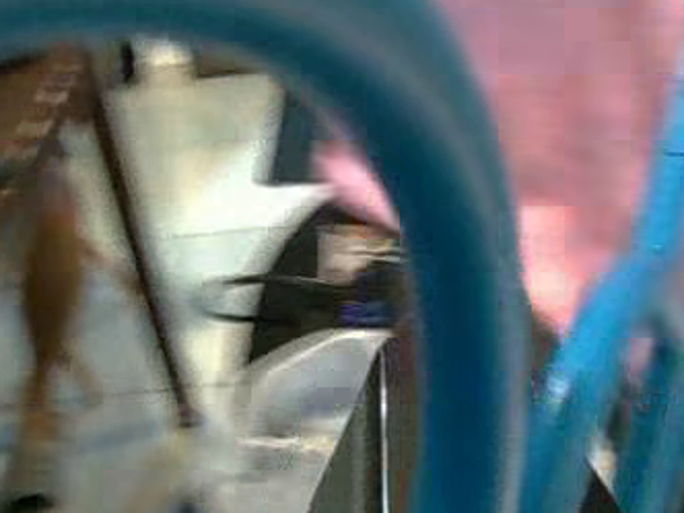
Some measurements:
Pixel [75, 85] closer than pixel [279, 48]? Return a boolean.
=> false
Depth estimate for pixel [481, 501], please. Reply in plain English.
=> Pixel [481, 501] appears at a camera distance of 60 millimetres.
Camera-wise, pixel [163, 15] or pixel [559, 495], which is closer? Reply in plain English.
=> In this photo, of pixel [163, 15] and pixel [559, 495], the one closer to the camera is pixel [163, 15].
Let me know the depth of pixel [355, 443]. Reply in plain English.
=> The depth of pixel [355, 443] is 83 millimetres.
How distant is pixel [279, 48] from pixel [328, 495]? Reply in plain English.
=> The actual distance between pixel [328, 495] and pixel [279, 48] is close to 47 millimetres.
Using depth, how far is pixel [355, 443] from pixel [481, 501]? Reply in plain English.
=> Pixel [481, 501] lies at a distance from pixel [355, 443] of about 25 millimetres.
how far pixel [75, 85] from pixel [559, 495]
Reply in plain English.
=> The actual distance between pixel [75, 85] and pixel [559, 495] is close to 973 millimetres.
Estimate the camera's range to pixel [328, 495]. Reply in plain English.
=> In camera coordinates, pixel [328, 495] has a depth of 80 millimetres.
